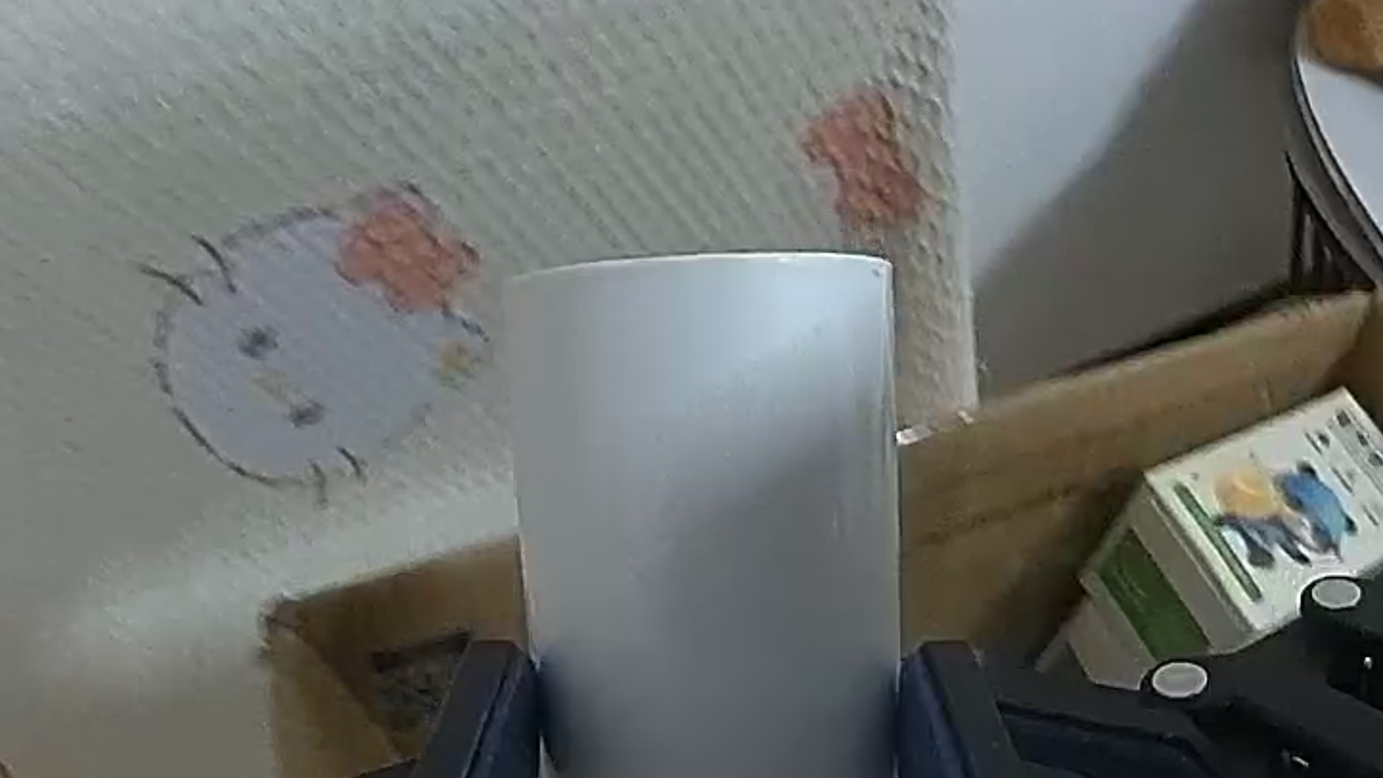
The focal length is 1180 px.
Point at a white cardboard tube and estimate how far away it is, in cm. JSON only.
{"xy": [700, 407], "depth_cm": 10.8}
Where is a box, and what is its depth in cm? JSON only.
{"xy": [1008, 493], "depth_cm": 26.8}
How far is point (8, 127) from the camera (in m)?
0.252
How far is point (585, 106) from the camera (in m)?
0.338
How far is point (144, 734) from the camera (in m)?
0.365
